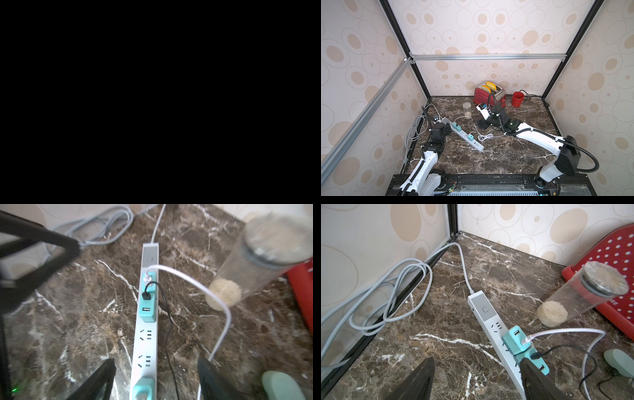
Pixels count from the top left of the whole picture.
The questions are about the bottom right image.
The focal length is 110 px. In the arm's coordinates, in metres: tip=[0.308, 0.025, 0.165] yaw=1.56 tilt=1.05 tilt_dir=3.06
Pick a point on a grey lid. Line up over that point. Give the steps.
Grey lid: pixel (605, 279)
Where the gripper would land: (466, 371)
Error right in the picture ≈ 0.213 m
Error up in the picture ≈ 0.115 m
Picture right, in the arm's axes = (cos(yaw), sin(yaw)) = (cos(1.56), sin(1.56)) = (0.011, 1.000)
Picture up, in the arm's axes = (-sin(yaw), cos(yaw)) = (-1.000, 0.011)
Move = error right × picture right + error up × picture up = 0.213 × (0.011, 1.000) + 0.115 × (-1.000, 0.011) = (-0.113, 0.214) m
Target = tip + move = (0.308, 0.025) + (-0.113, 0.214) = (0.195, 0.239) m
Distance to move = √((-0.113)² + 0.214²) = 0.242 m
Lined up to begin with (within 0.02 m)? 0.242 ≥ 0.02, so no
